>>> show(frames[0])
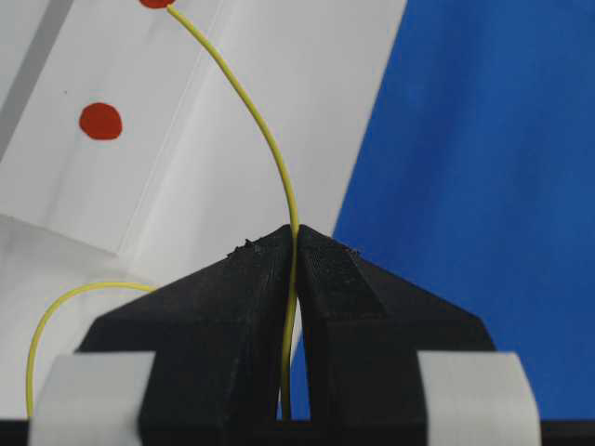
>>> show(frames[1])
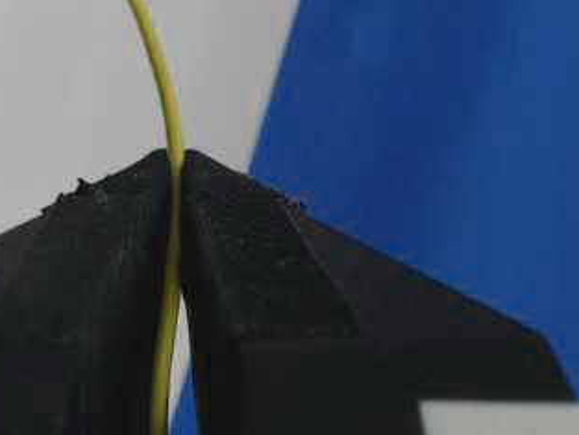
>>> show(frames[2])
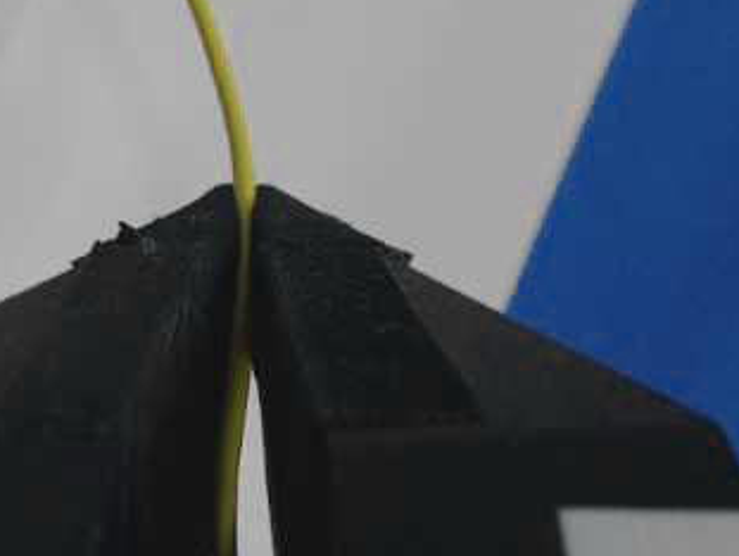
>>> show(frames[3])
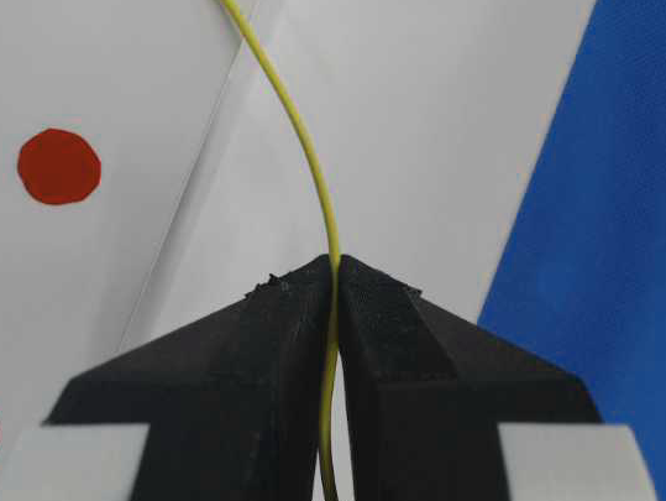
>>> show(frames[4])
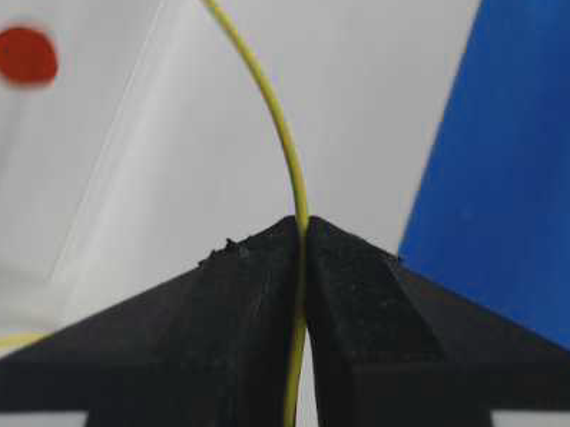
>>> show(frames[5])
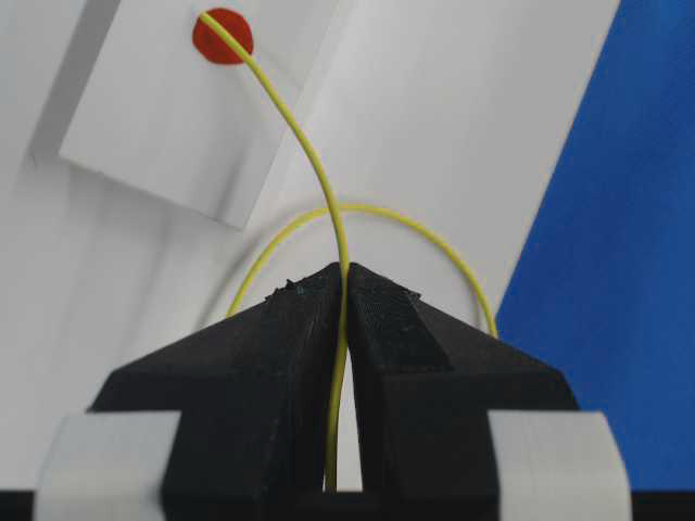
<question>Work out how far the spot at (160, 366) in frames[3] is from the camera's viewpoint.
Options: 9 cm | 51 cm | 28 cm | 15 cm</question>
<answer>9 cm</answer>
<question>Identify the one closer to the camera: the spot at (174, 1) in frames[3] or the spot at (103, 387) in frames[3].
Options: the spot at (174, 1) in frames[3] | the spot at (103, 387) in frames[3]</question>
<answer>the spot at (103, 387) in frames[3]</answer>
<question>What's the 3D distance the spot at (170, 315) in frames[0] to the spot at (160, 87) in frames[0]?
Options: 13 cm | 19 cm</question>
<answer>19 cm</answer>
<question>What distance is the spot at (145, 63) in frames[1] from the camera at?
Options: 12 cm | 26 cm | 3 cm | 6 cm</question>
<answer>26 cm</answer>
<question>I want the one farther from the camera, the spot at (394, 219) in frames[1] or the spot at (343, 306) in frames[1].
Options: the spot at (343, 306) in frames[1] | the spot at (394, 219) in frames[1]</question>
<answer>the spot at (394, 219) in frames[1]</answer>
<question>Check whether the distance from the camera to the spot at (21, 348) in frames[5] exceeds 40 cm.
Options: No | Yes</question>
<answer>No</answer>
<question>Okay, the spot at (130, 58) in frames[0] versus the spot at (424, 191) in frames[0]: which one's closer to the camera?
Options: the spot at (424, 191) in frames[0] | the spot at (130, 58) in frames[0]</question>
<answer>the spot at (130, 58) in frames[0]</answer>
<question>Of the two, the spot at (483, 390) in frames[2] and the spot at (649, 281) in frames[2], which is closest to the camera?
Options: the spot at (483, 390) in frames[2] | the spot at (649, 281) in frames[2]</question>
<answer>the spot at (483, 390) in frames[2]</answer>
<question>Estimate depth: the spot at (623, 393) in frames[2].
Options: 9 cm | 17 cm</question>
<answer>9 cm</answer>
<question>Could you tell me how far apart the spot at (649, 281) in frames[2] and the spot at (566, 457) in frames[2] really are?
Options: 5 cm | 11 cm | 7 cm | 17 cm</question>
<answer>17 cm</answer>
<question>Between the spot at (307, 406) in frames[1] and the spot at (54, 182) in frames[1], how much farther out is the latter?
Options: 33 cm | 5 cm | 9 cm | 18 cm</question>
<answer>18 cm</answer>
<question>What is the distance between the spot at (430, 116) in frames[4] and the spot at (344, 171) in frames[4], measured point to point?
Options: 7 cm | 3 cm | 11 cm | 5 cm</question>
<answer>3 cm</answer>
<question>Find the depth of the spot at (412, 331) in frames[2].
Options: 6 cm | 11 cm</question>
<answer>11 cm</answer>
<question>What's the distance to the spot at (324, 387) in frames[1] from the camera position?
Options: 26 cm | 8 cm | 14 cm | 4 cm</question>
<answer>8 cm</answer>
